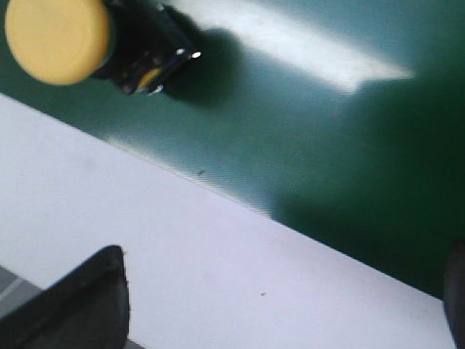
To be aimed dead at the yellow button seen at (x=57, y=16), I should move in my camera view up.
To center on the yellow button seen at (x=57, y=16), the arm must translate left.
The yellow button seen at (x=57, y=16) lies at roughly 14.9 centimeters from the camera.
